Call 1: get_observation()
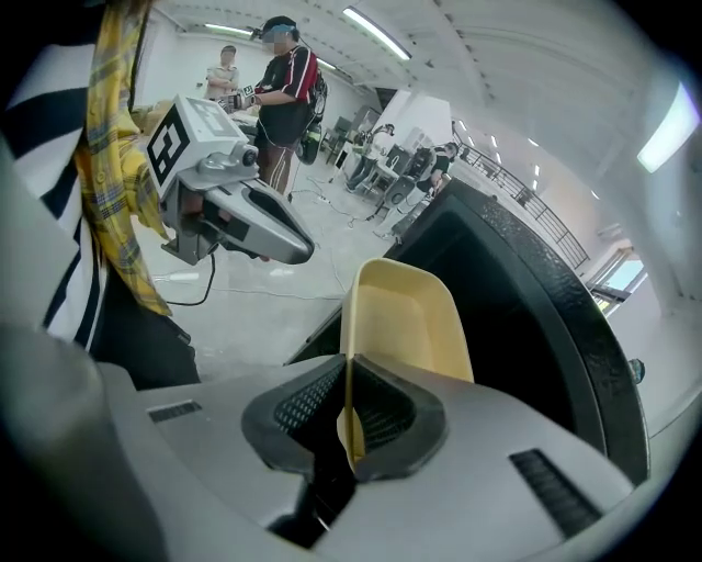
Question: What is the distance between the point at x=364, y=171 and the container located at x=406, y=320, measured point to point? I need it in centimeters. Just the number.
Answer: 399.7

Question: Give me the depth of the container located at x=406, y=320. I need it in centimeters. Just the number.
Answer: 17.3

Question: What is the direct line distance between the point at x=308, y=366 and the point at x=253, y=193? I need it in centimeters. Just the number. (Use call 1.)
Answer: 16.7

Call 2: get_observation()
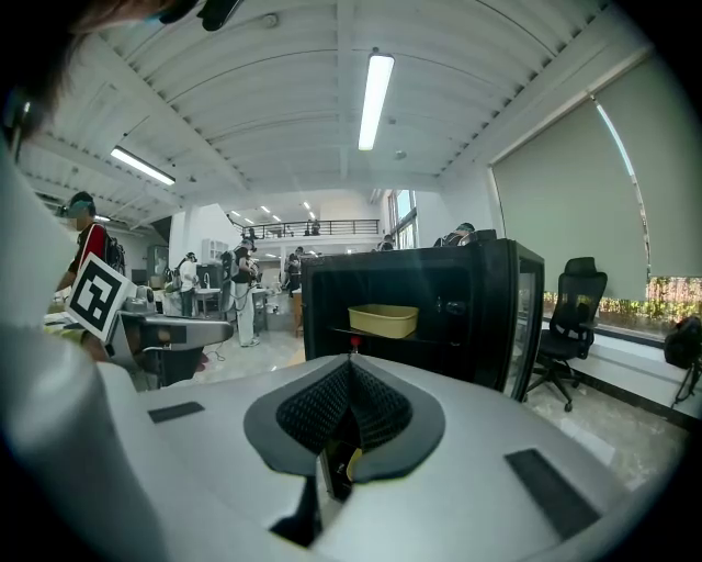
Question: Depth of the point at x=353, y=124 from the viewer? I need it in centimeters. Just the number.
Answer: 162.3

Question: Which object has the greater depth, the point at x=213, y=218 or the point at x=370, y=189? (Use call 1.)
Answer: point at x=370, y=189

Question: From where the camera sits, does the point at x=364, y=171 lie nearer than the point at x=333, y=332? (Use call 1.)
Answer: nope

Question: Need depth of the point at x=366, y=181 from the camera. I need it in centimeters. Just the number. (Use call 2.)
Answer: 288.6

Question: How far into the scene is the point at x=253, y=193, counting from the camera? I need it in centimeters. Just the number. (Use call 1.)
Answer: 14.4

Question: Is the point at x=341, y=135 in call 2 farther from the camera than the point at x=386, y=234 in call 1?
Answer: nope

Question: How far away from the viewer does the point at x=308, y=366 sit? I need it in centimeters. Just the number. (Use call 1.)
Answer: 8.9

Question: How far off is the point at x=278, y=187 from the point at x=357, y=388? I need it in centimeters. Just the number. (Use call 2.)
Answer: 367.4

